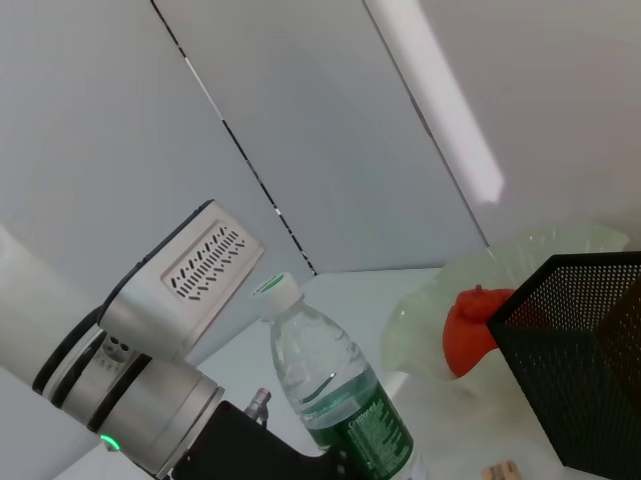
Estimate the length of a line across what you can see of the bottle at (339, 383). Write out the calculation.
Real span ≈ 5.8 cm
Endpoints: (294, 410), (370, 365)
Span in the image = √((370 - 294)² + (410 - 365)²) = 88 px
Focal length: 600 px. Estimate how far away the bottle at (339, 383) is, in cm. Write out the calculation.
Distance from the camera = focal length · real span / span in the image = 600 · 5.8 / 88 = 39.5 cm
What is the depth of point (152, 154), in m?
0.908
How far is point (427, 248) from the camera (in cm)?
77.2
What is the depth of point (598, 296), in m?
0.364
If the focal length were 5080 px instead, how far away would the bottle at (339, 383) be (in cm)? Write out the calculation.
Distance from the camera = focal length · real span / span in the image = 5080 · 5.8 / 88 = 334.8 cm
